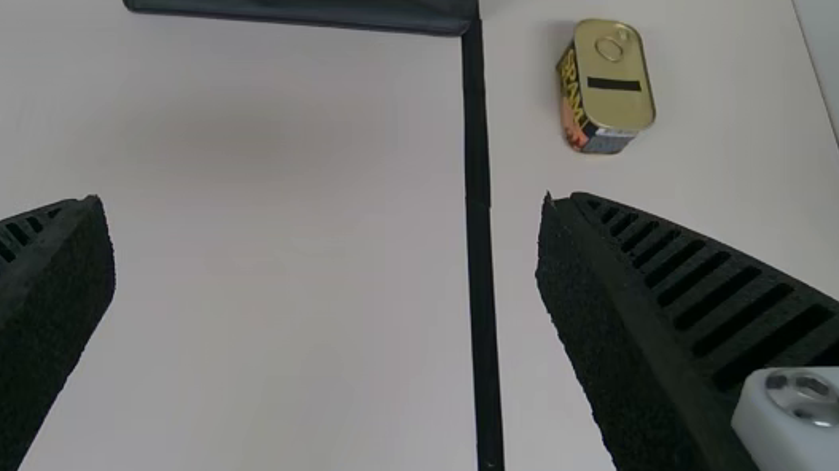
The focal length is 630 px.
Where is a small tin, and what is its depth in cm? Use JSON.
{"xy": [608, 108], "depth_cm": 46.2}
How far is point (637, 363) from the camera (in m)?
0.077
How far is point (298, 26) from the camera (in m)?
0.530
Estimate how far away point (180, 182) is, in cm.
46.3
